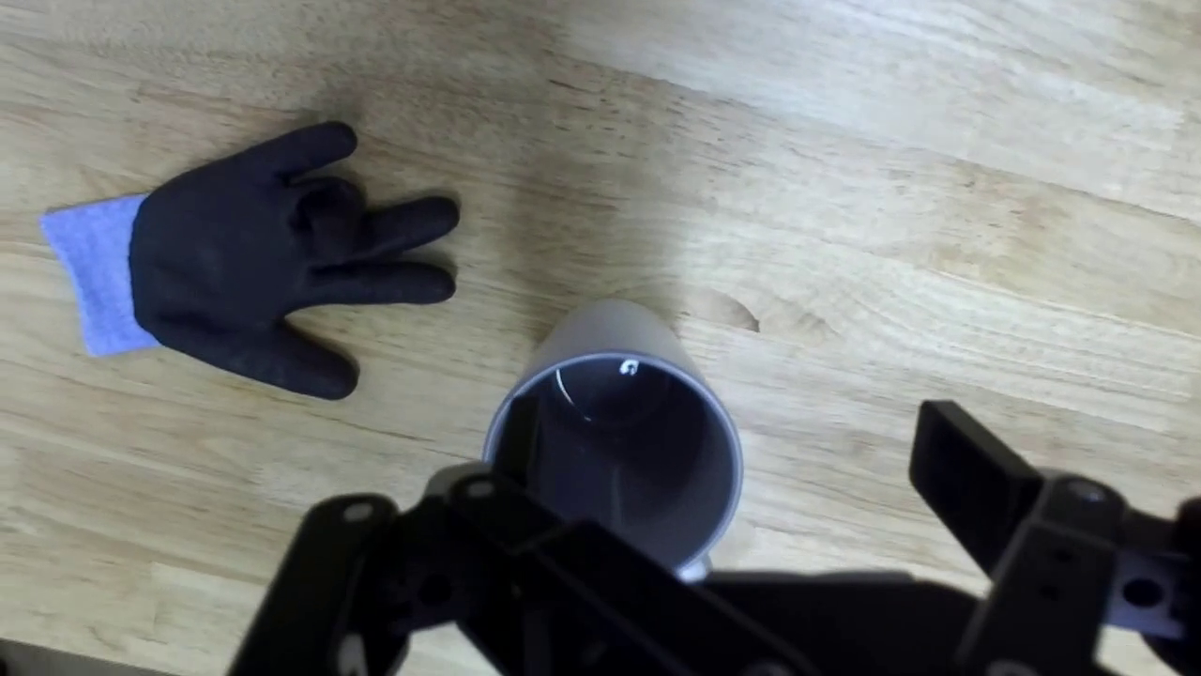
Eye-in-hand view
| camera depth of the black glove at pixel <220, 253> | 32 cm |
